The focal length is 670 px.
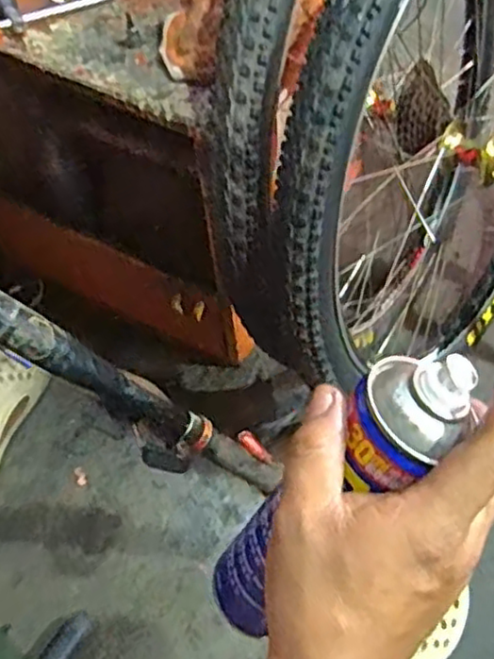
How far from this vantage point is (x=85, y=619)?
2.736 feet

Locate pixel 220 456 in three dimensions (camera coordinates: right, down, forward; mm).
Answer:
(-21, 112, 603)

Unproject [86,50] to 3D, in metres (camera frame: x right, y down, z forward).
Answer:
(-0.145, -0.258, 0.638)

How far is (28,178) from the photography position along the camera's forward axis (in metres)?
0.95

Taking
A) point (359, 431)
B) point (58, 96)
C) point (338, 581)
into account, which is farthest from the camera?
point (58, 96)

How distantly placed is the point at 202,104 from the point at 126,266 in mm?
414

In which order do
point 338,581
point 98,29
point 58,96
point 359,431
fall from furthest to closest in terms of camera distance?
point 58,96, point 98,29, point 359,431, point 338,581

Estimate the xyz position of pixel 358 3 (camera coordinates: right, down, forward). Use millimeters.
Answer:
(83, -238, 479)

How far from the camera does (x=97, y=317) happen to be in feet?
3.24

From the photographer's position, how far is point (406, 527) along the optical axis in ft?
0.90

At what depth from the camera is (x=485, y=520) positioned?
29.2 cm

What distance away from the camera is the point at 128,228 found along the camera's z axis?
3.176ft

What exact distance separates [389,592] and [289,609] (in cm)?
4.4

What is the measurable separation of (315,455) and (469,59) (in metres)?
0.80

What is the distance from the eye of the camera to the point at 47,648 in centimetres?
81.6

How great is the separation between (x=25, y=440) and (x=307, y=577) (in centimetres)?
75.7

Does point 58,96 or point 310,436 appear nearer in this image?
point 310,436

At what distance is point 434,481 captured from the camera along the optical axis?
28.0cm

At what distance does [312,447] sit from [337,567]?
5.2 centimetres

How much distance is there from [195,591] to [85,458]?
240 mm

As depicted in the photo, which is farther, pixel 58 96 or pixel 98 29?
pixel 58 96

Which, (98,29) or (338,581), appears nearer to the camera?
(338,581)

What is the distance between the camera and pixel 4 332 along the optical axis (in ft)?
1.57
